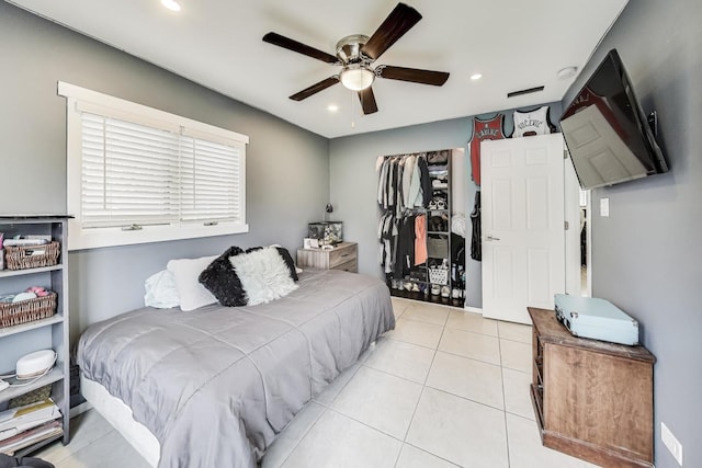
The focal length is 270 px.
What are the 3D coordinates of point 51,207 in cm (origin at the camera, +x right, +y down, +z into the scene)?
(-191, -17, 169)

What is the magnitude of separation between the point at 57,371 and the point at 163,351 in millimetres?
794

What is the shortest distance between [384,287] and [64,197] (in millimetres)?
2527

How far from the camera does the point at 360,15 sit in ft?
5.28

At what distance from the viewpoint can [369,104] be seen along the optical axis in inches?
89.7

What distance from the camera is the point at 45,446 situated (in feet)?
4.89

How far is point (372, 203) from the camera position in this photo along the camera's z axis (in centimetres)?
411

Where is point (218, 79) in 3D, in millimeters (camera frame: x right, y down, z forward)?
(-1190, -1392, 2396)

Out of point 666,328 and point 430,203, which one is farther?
point 430,203

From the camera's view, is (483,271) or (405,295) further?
(405,295)

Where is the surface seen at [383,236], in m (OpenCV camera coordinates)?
(0.48, 0.03, 3.98)

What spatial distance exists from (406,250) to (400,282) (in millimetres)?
834

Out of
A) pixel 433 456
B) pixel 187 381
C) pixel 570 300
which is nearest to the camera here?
pixel 187 381

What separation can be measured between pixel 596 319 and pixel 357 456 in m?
1.49

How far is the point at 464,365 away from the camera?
7.50 feet

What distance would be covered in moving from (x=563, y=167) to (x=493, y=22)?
6.27 ft

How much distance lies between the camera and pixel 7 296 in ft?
4.96

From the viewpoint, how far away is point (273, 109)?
3090 mm

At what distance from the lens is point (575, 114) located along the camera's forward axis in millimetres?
1646

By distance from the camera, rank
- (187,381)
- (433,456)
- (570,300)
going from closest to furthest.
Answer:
1. (187,381)
2. (433,456)
3. (570,300)

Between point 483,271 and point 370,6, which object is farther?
point 483,271

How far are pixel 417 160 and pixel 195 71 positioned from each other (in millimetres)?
2750

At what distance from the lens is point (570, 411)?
56.9 inches
